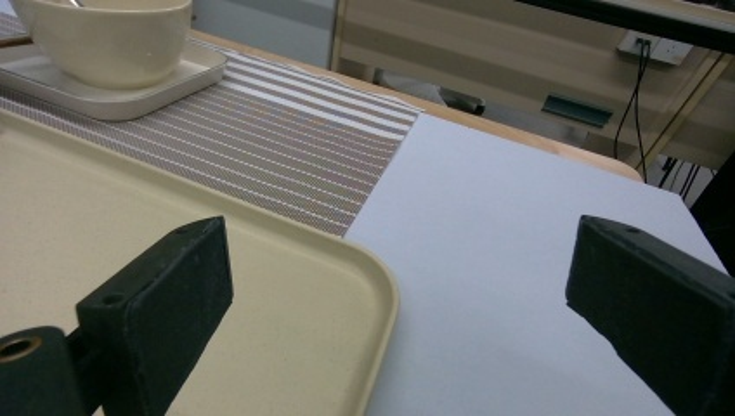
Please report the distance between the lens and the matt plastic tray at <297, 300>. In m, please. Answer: 0.175m
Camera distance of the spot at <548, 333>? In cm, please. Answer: 18.9cm
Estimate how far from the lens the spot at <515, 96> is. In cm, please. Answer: 131.2cm
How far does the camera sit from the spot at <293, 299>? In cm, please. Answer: 17.5cm
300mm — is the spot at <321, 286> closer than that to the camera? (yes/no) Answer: yes
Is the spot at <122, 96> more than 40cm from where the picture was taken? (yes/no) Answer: no
